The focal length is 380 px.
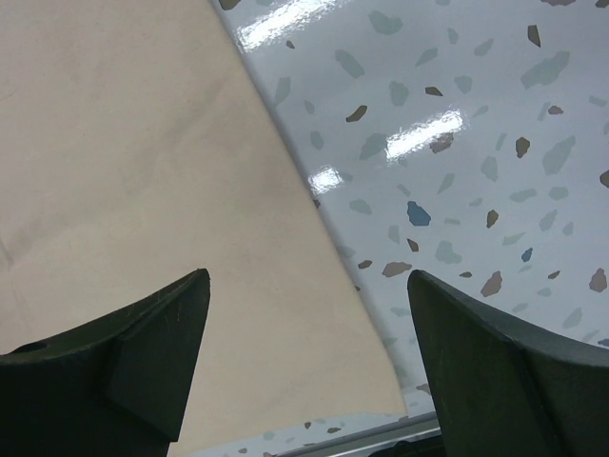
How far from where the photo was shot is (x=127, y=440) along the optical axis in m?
0.083

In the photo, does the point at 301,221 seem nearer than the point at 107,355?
No

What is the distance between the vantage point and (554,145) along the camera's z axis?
0.740ft

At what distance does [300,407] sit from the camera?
33.7 cm

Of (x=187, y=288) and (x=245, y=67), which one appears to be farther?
(x=245, y=67)

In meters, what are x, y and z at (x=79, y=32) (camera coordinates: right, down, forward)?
(-0.129, -0.112, 0.205)

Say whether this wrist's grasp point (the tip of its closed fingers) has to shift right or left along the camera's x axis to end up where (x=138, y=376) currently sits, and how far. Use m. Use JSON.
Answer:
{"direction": "left", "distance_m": 0.040}

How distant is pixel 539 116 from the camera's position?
0.717 feet

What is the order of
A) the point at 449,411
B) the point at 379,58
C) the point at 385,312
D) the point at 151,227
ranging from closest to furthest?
the point at 449,411 → the point at 379,58 → the point at 151,227 → the point at 385,312

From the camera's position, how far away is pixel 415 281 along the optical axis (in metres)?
0.141

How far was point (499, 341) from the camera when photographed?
0.258 feet

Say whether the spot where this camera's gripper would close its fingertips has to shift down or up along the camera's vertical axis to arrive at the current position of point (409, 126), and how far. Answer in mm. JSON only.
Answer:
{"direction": "up", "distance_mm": 83}

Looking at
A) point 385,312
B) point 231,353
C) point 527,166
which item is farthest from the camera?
point 231,353

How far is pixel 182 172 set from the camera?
9.47 inches

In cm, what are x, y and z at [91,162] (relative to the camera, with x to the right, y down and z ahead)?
(-14.1, -4.6, 23.8)

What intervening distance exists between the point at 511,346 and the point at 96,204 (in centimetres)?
26.0

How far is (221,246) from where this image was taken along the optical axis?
0.866ft

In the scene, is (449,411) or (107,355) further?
(449,411)

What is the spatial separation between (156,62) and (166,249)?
12.3cm

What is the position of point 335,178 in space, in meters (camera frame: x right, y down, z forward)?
(0.015, -0.036, 0.242)

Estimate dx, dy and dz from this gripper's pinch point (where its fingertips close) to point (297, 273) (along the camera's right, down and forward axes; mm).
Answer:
(-9, 11, 122)

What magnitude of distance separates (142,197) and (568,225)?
0.940ft

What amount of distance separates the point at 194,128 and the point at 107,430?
7.36 inches

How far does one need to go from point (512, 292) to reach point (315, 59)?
0.214 meters

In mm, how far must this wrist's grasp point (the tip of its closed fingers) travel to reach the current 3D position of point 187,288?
47

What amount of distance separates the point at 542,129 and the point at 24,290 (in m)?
0.383

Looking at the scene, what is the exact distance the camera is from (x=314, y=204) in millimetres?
249
